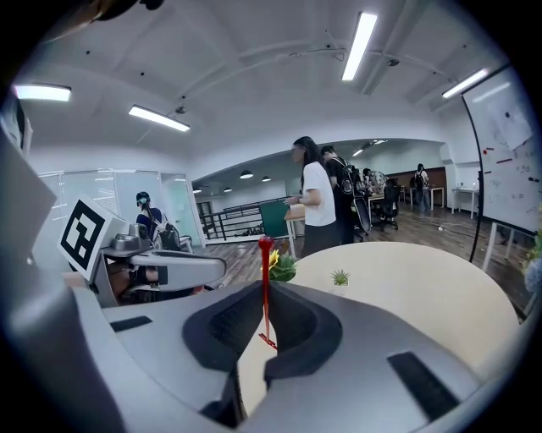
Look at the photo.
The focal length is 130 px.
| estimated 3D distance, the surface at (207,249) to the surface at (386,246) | 382 centimetres. |
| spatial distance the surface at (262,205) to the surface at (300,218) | 123 centimetres. |
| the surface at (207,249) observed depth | 340 centimetres. |
